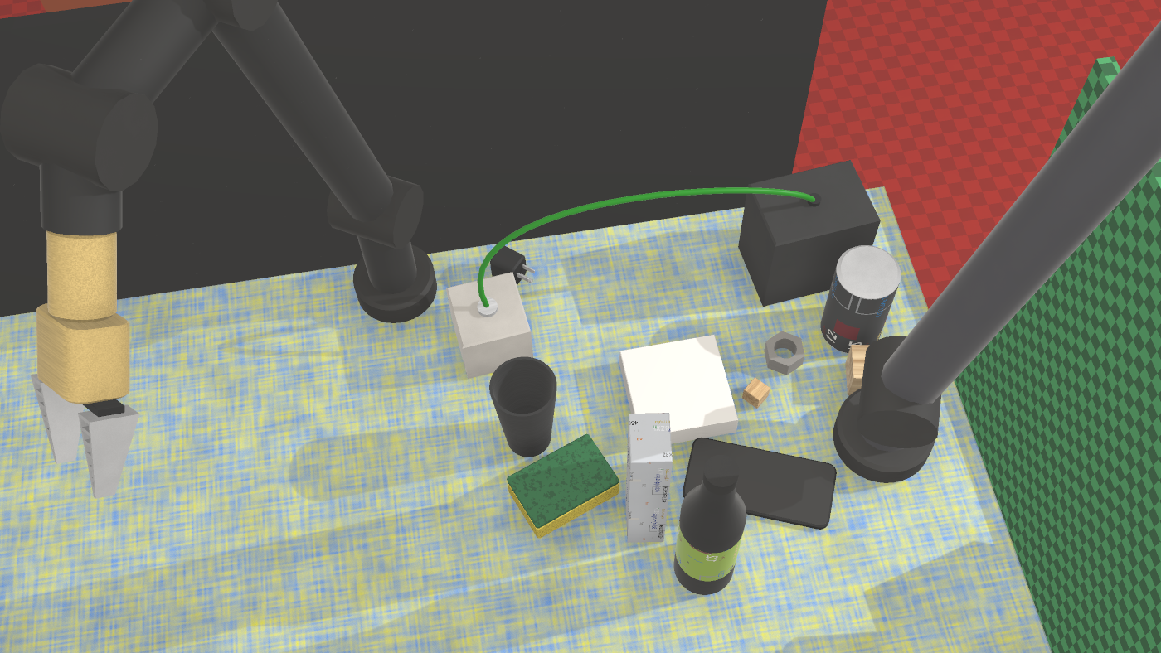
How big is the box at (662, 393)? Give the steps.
Real size: about 10.7 cm
Edges: (627, 400), (727, 382)
Apparent size = sqrt((727 - 627)^2 + (400 - 382)^2) = 102 px
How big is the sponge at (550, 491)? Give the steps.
Real size: about 10.1 cm
Edges: (520, 509), (606, 460)
Apparent size = sqrt((606 - 520)^2 + (509 - 460)^2) = 99 px
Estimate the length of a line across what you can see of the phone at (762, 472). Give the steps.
Real size: about 7.1 cm
Edges: (754, 515), (767, 450)
Apparent size = sqrt((767 - 754)^2 + (515 - 450)^2) = 66 px
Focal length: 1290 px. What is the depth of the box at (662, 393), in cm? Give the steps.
Depth = focal length * real size / apparent size = 1290 * 10.7 / 102 = 135.3 cm
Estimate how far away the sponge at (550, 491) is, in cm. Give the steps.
Depth = focal length * real size / apparent size = 1290 * 10.1 / 99 = 131.6 cm
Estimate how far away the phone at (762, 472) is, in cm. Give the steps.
Depth = focal length * real size / apparent size = 1290 * 7.1 / 66 = 138.8 cm
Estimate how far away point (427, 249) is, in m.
2.005
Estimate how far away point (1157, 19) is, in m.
2.603
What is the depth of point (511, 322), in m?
1.361
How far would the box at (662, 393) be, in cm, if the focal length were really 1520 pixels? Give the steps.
Depth = focal length * real size / apparent size = 1520 * 10.7 / 102 = 159.5 cm
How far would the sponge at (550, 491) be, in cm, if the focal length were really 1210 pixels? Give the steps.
Depth = focal length * real size / apparent size = 1210 * 10.1 / 99 = 123.4 cm
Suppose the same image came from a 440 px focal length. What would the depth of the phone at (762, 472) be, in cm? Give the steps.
Depth = focal length * real size / apparent size = 440 * 7.1 / 66 = 47.3 cm
